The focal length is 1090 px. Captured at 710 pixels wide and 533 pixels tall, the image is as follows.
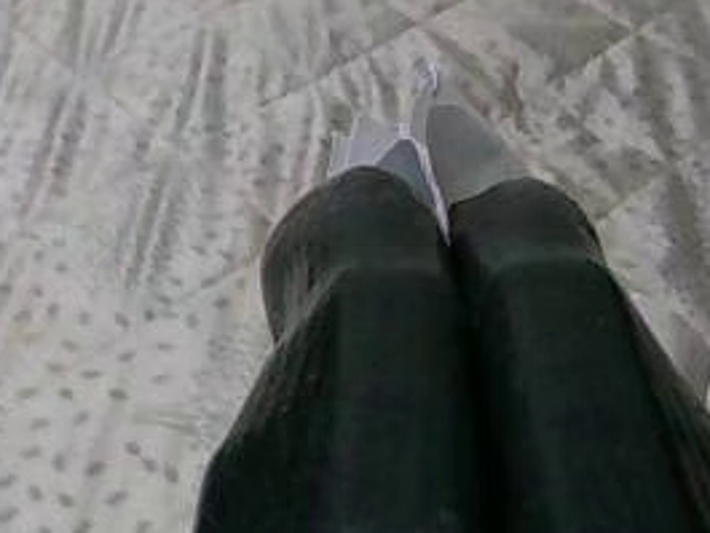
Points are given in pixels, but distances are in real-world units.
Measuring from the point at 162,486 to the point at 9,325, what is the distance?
11.8cm

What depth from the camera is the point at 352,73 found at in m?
0.646

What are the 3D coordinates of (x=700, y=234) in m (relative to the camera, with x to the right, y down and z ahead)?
(0.179, -0.017, 0.562)

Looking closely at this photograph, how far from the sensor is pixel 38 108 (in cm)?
62.4

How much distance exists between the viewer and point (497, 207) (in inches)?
3.51

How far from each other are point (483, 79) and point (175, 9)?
8.06 inches

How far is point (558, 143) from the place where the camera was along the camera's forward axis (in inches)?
23.88

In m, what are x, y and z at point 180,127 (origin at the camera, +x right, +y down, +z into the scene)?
(-0.098, -0.079, 0.612)

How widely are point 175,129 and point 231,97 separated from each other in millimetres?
41

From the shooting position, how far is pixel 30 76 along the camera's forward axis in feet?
2.109

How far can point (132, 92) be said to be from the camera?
63.3 cm

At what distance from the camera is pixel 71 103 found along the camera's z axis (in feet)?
2.054

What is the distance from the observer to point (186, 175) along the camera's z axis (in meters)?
0.587

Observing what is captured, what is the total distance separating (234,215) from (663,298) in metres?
0.220

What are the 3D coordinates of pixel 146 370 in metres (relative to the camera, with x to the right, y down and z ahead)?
(-0.095, 0.047, 0.501)

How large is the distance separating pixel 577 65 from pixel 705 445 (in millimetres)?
610

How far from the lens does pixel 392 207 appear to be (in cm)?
8.8
